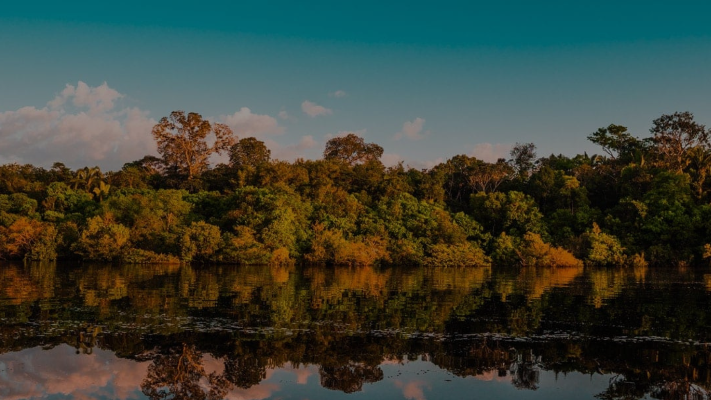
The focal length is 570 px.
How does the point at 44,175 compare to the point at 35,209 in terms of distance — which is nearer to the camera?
the point at 35,209

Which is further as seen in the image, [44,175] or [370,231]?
[44,175]

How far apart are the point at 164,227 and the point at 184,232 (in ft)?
12.6

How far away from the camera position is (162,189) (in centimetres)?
5945

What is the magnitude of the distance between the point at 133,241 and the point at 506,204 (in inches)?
1517

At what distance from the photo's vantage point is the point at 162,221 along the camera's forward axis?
175 feet

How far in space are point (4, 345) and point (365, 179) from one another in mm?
55403

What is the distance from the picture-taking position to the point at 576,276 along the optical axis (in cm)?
4094

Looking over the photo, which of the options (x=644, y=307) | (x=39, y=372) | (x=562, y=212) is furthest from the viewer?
(x=562, y=212)

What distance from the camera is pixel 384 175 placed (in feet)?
228

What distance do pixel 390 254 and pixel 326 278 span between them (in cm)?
1914

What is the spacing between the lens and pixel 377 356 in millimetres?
13613

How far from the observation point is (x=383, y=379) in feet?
38.6

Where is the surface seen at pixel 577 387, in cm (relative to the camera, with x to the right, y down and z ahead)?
(452, 381, 1154)

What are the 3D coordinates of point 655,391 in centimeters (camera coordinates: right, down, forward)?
(592, 379, 1125)

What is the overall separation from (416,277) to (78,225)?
33.9m

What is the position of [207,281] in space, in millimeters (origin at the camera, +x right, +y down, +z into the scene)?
(-8453, 4678, 32139)

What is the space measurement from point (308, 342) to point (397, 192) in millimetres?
51254

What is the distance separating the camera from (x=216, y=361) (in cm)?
1268

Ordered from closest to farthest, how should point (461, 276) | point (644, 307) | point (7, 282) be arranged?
point (644, 307), point (7, 282), point (461, 276)

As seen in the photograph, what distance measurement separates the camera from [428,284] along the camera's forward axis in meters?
33.6

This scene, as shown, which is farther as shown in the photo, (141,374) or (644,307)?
(644,307)

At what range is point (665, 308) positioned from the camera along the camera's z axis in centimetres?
2266
